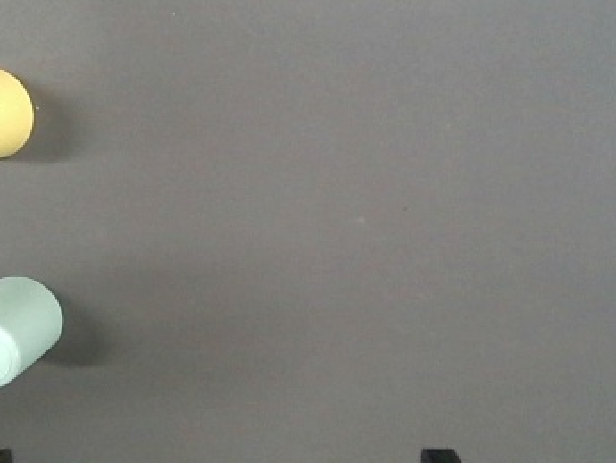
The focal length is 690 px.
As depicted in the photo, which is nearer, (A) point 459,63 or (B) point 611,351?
(A) point 459,63

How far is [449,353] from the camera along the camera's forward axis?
0.631 m

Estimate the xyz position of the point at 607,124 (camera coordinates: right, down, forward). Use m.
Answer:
(0.245, -0.088, 0.587)

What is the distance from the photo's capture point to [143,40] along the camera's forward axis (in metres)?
0.540

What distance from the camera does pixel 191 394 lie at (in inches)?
24.55

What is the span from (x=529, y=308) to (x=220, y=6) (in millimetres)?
369

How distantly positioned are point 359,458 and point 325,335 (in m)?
0.130

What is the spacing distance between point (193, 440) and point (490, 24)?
0.444 metres

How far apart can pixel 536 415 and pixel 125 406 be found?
378 mm

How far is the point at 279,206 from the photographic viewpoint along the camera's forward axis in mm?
584

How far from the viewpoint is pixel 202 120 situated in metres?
0.560

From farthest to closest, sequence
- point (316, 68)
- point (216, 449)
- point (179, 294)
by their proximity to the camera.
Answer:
1. point (216, 449)
2. point (179, 294)
3. point (316, 68)

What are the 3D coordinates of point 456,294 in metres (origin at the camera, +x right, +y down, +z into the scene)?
(0.128, 0.055, 0.617)

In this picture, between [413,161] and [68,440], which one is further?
[68,440]

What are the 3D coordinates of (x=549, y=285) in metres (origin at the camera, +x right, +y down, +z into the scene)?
(0.209, 0.047, 0.621)

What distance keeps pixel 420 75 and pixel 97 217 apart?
0.956 ft

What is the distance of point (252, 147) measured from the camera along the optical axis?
0.569m

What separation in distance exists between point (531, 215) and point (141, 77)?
345 millimetres

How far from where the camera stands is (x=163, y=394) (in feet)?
2.039

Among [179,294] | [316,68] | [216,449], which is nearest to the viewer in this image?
[316,68]

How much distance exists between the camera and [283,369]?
624mm

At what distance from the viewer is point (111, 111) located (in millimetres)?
552

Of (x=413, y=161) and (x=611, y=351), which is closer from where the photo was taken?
(x=413, y=161)
